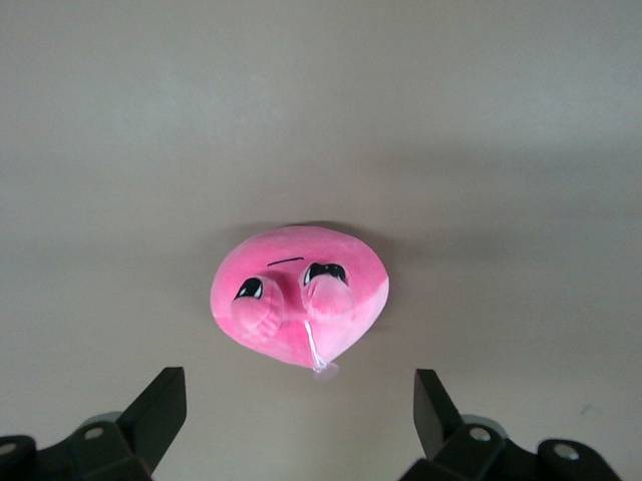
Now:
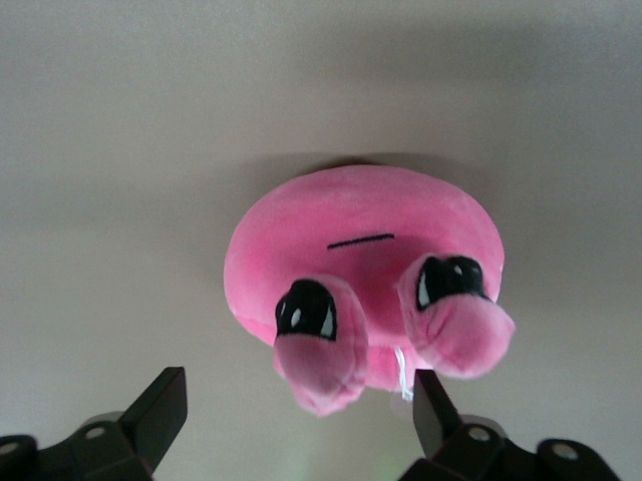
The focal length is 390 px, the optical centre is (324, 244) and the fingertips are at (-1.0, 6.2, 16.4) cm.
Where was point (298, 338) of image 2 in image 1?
[242, 298]
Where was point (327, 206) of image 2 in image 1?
[269, 244]
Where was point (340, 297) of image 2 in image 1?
[266, 282]
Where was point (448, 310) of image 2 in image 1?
[315, 282]
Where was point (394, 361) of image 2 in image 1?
[305, 331]
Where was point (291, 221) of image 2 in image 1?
[249, 254]
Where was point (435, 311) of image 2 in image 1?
[310, 283]
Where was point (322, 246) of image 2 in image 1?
[264, 264]
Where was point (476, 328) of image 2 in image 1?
[328, 289]
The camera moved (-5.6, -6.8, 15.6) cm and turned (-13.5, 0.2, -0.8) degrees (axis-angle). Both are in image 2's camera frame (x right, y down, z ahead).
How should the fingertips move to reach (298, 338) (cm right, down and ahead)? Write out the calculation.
In image 1: (242, 298)
Lens distortion: small
Corrected for the turn = (242, 298) rotated by (13.5, -0.2, 0.8) degrees = (241, 204)
Shift in y = 204 - 338 = -134 px
Pixels from centre = 204 - 244 = -40 px
Depth = (focal length * move down - pixels from centre * move ahead) / shift = (390 * (-6.8) - (-40) * 15.6) / (-134) = (-2652 - (-624)) / (-134) = -2028 / (-134) = 15.1 cm
Right of the camera = (x - centre x) * depth / focal length = (298 - 324) * 15.1 / 390 = -1.0 cm
Down from the camera = (y - centre y) * depth / focal length = (338 - 244) * 15.1 / 390 = 3.6 cm
Offset = (right, down, depth) - fingertips = (-1.0, 3.6, 15.1) - (-1.0, 6.2, 16.4) = (0.0, -2.6, -1.3) cm
Would closing now pinch that exact spot? no
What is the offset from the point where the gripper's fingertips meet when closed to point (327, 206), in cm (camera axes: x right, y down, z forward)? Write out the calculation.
In image 1: (269, 244)
Lens distortion: small
Corrected for the turn = (269, 244) rotated by (13.5, -0.2, 0.8) degrees = (267, 150)
Shift in x = 267 - 327 = -60 px
Pixels from centre = 267 - 324 = -57 px
Depth = (focal length * move right - pixels from centre * move ahead) / shift = (390 * (-5.6) - (-57) * 15.6) / (-60) = (-2184 - (-889.2)) / (-60) = -1294.8 / (-60) = 21.6 cm
Right of the camera = (x - centre x) * depth / focal length = (327 - 324) * 21.6 / 390 = 0.2 cm
Down from the camera = (y - centre y) * depth / focal length = (206 - 244) * 21.6 / 390 = -2.1 cm
Offset = (right, down, depth) - fingertips = (0.2, -2.1, 21.6) - (-1.0, 6.2, 16.4) = (1.2, -8.3, 5.2) cm
Would closing now pinch that exact spot? no
